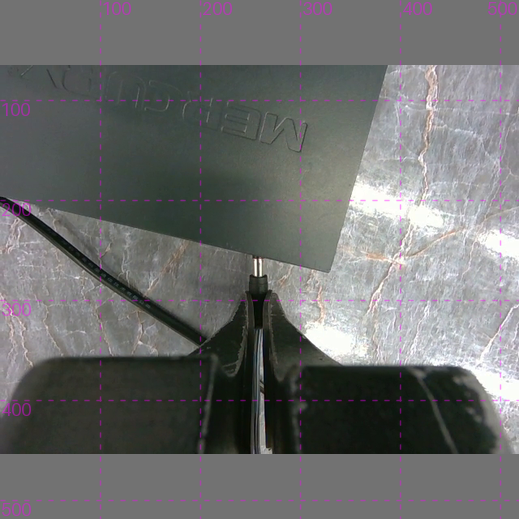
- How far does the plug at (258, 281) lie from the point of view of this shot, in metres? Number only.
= 0.137
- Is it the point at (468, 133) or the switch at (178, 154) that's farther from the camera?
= point at (468, 133)
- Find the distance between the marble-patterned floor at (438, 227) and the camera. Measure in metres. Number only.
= 0.157
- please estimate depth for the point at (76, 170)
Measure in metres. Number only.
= 0.119
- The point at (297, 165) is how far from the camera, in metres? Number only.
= 0.123
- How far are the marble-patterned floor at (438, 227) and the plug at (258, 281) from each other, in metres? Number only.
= 0.094
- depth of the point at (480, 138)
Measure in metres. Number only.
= 0.150
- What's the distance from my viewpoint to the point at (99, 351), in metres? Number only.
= 0.159
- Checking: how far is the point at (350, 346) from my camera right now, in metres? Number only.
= 0.165
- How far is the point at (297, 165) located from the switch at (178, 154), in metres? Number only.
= 0.045
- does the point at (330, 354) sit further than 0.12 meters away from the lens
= Yes.
